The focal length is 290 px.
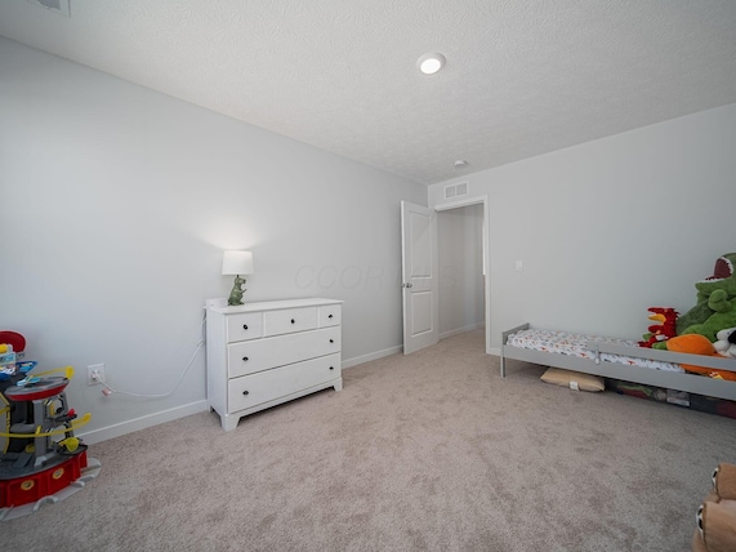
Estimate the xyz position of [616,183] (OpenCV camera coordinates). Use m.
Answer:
(2.49, -0.92, 2.81)

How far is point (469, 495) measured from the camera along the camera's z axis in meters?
1.38

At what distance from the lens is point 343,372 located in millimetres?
3201

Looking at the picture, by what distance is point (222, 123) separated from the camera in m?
2.49

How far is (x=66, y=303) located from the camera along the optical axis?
1.87 m

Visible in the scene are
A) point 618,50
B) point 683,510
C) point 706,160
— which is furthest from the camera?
point 706,160

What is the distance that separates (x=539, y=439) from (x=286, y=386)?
1.85 meters

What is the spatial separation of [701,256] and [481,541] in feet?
9.93

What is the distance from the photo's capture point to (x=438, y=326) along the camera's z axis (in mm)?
4696

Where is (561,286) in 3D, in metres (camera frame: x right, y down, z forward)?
(2.21, 0.13, 3.22)

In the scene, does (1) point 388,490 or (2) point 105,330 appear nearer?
(1) point 388,490

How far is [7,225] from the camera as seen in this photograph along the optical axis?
5.60 ft

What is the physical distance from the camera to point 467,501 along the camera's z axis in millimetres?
1352

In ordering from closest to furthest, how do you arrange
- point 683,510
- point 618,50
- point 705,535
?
point 705,535 → point 683,510 → point 618,50

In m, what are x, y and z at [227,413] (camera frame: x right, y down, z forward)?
(-0.99, 0.97, 2.06)

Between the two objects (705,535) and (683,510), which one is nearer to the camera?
(705,535)

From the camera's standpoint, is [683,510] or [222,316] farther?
[222,316]

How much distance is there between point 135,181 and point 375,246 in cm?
243

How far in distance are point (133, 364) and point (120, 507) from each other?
0.97m

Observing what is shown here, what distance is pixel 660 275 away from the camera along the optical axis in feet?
8.58

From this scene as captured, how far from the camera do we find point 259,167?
2.72 m

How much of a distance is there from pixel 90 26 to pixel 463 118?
252 cm

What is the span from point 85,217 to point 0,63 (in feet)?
2.94
